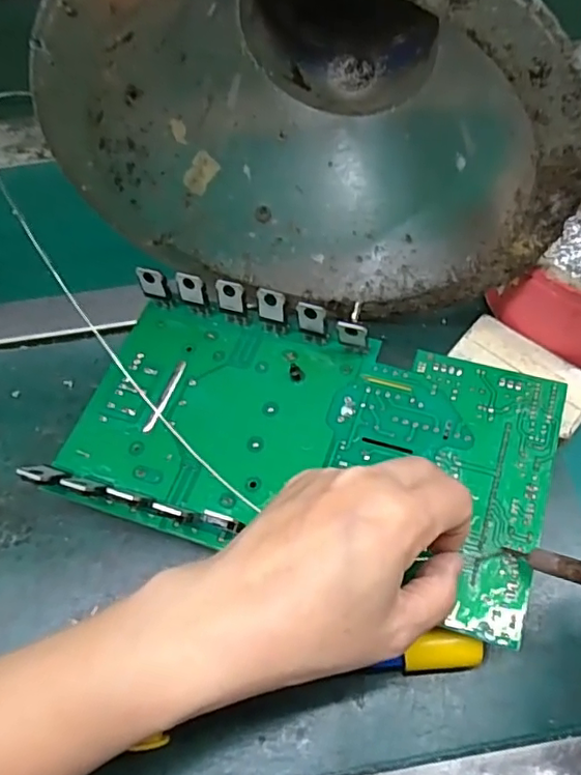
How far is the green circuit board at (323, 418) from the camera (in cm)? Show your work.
Opposite edges: (18, 468), (520, 637)
Physical span ≈ 25.1 cm
Span in pixels = sqrt((520 - 18)^2 + (637 - 468)^2) = 530 px
Focal length ≈ 580 px
Depth = focal length * physical span / span in pixels = 580 * 25.1 / 530 = 27.5 cm
